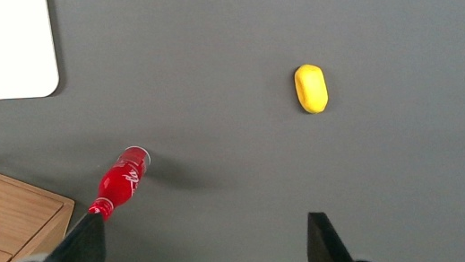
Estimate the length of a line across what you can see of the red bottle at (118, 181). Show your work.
True size ≈ 5.1 cm
Endpoints: (104, 174), (134, 190)
Size in pixels = √((134 − 104)² + (190 − 174)²) = 34 px
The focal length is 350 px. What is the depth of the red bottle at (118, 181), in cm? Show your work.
Depth = focal length × true size ÷ size in pixels = 350 × 5.1 ÷ 34 = 52.5 cm
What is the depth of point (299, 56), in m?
0.583
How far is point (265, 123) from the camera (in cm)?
60.9
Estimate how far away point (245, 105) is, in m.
0.602
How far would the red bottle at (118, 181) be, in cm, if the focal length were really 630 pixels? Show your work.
Depth = focal length × true size ÷ size in pixels = 630 × 5.1 ÷ 34 = 94.5 cm
